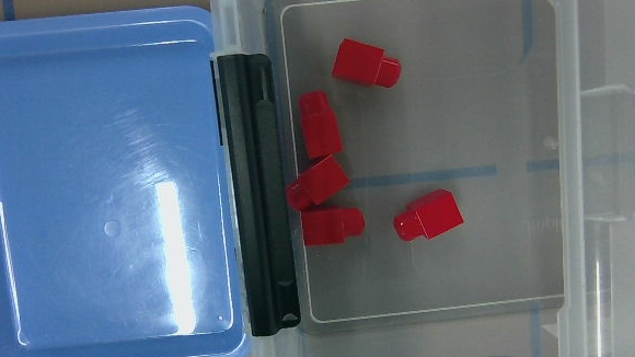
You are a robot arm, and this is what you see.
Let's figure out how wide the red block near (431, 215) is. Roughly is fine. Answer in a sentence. The width of the red block near (431, 215) is 4 centimetres.
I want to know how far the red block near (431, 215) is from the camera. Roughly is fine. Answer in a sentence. The estimated depth of the red block near (431, 215) from the camera is 46 centimetres.
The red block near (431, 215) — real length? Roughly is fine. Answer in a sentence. The estimate for the length of the red block near (431, 215) is 6 centimetres.
